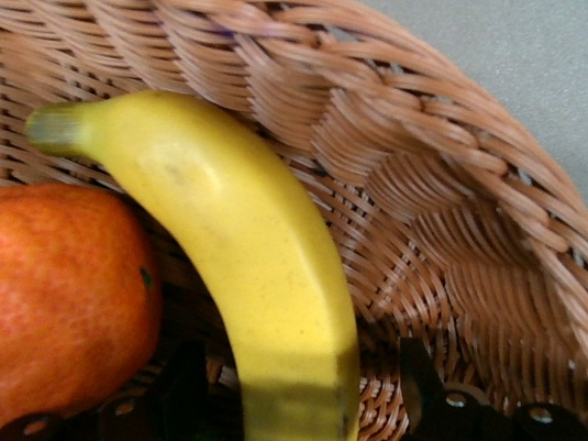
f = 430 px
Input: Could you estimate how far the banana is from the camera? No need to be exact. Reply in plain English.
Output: It's about 111 millimetres away.
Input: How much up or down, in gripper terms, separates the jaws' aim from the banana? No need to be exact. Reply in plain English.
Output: Should be 72 millimetres up.
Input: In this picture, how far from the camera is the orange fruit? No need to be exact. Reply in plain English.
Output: 102 millimetres.
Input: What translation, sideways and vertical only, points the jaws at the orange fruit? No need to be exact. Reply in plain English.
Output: Go 53 millimetres left and 43 millimetres up.
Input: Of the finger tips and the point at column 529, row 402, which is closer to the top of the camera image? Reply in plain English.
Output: The finger tips are nearer the top of the camera image than the point at column 529, row 402.
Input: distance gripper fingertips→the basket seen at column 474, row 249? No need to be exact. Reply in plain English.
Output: 82 millimetres away.
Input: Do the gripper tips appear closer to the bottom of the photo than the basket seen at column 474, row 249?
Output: Yes.
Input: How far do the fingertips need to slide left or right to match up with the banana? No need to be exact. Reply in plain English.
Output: 23 millimetres left, approximately.
